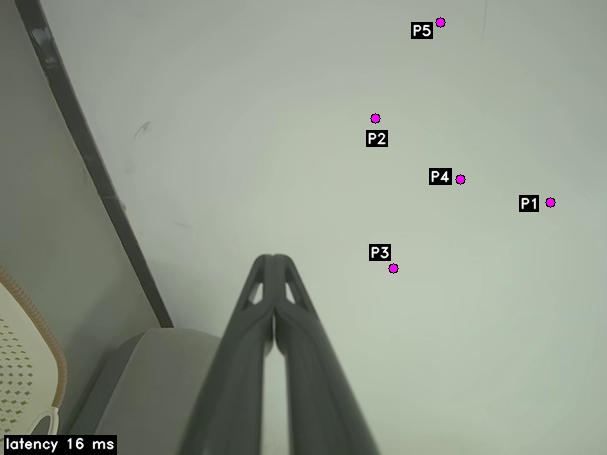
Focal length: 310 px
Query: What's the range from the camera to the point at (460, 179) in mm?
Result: about 473 mm
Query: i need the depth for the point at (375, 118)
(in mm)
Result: about 447 mm
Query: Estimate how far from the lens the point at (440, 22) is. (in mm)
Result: about 396 mm
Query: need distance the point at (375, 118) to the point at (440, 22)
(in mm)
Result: about 133 mm
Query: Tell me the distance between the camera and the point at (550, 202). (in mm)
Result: about 485 mm
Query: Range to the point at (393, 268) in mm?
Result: about 551 mm
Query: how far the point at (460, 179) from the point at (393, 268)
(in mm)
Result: about 179 mm
